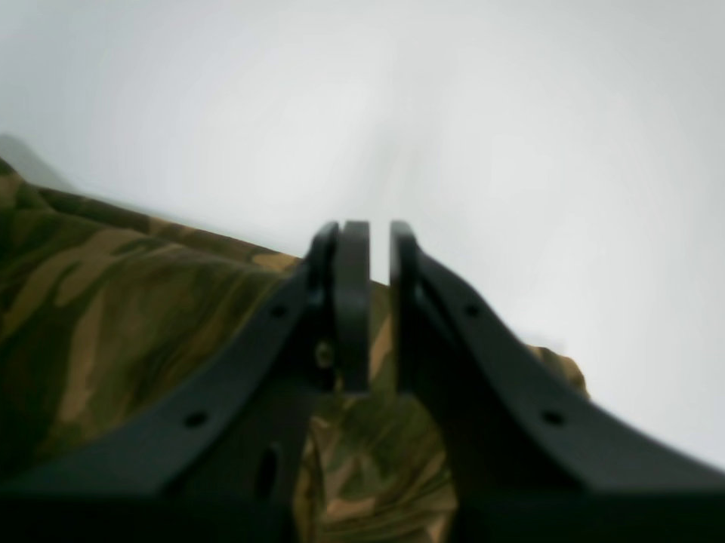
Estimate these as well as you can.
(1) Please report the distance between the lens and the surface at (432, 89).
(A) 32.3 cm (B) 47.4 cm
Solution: A
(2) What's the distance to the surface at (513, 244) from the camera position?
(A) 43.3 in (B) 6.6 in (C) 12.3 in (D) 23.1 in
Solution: C
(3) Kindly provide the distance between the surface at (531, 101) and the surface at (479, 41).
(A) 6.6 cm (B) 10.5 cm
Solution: A
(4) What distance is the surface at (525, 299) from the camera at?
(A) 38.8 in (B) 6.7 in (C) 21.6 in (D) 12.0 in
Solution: D
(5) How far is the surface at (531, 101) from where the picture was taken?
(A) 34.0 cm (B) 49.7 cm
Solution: A
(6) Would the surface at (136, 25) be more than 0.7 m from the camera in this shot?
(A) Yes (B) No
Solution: B
